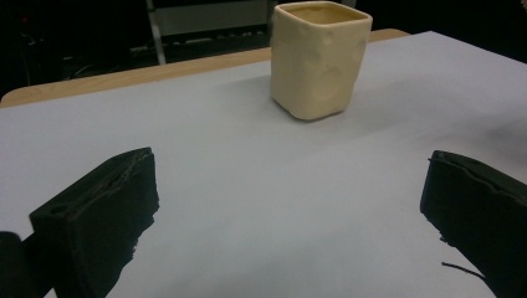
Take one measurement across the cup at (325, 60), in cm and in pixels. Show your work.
Actual size ≈ 9.5 cm
Endpoints: (272, 56), (359, 64)
Apparent size = √((359 - 272)² + (64 - 56)²) = 87 px
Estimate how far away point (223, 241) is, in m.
0.20
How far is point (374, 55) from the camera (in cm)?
48.5
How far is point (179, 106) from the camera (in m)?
0.34
